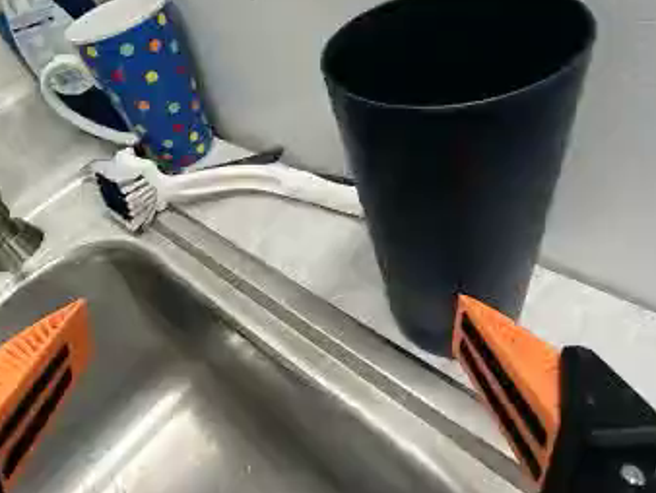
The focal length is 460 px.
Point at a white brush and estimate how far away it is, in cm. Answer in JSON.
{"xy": [136, 191], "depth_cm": 37.1}
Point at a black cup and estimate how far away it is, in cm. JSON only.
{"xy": [455, 80], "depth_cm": 20.3}
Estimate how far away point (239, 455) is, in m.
0.430
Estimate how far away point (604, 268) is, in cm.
24.8
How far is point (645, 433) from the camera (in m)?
0.103
